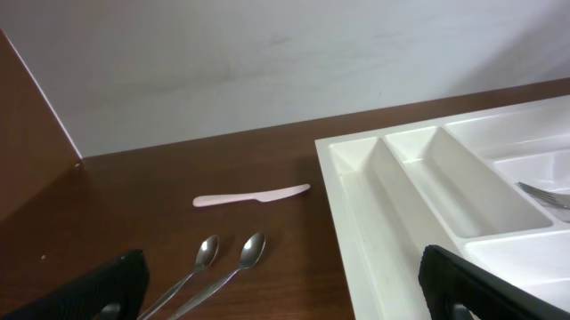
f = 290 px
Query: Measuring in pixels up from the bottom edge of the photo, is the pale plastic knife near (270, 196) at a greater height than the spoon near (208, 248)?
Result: yes
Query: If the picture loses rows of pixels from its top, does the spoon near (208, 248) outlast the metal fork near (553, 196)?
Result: yes
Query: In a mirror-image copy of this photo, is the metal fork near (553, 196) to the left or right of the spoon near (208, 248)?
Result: left
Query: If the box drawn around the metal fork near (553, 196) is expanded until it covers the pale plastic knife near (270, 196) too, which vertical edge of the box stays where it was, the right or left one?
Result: right
